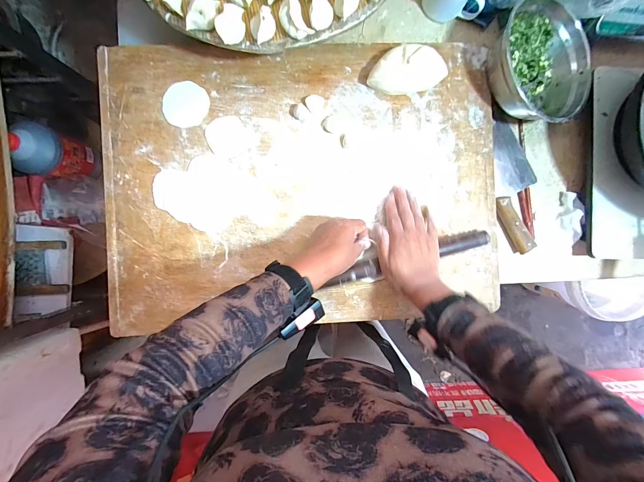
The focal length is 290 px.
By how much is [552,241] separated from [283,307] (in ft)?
1.788

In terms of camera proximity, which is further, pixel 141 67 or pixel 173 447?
pixel 141 67

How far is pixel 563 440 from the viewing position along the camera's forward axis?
0.828 ft

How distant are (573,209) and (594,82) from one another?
23.7cm

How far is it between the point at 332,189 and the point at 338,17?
0.251 metres

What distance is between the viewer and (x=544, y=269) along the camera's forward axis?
0.582 metres

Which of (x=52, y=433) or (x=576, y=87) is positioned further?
(x=576, y=87)

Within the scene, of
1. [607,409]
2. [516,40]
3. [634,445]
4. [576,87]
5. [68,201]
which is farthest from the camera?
[68,201]

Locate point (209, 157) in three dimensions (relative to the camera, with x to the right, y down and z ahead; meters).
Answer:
(-0.192, -0.143, 0.505)

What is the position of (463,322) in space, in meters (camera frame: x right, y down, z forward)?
(0.181, 0.105, 0.377)

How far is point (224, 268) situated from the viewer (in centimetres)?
50.3

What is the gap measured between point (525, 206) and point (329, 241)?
0.417 m

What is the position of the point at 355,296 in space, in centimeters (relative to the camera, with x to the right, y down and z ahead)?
(5.8, 9.7, 51.6)

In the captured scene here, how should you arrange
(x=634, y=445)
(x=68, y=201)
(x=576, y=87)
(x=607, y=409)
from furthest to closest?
1. (x=68, y=201)
2. (x=576, y=87)
3. (x=607, y=409)
4. (x=634, y=445)

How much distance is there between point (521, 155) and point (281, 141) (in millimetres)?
457

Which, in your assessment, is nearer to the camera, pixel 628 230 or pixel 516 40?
pixel 516 40

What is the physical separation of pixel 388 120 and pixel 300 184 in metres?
0.193

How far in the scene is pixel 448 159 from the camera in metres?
0.527

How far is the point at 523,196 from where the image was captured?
57.2 centimetres

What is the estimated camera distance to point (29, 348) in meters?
0.613

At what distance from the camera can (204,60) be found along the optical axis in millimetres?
505

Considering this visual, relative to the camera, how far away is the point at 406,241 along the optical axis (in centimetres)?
46.3

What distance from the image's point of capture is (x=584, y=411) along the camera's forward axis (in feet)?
0.843
